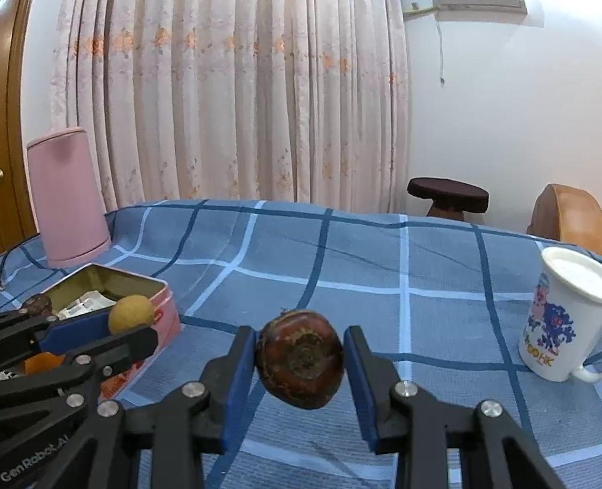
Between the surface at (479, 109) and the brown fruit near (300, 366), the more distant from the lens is the surface at (479, 109).
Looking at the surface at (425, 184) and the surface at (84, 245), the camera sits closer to the surface at (84, 245).
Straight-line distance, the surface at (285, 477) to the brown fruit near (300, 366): 3 inches.
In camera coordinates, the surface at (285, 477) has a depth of 5 inches.
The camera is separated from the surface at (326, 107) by 63 inches.
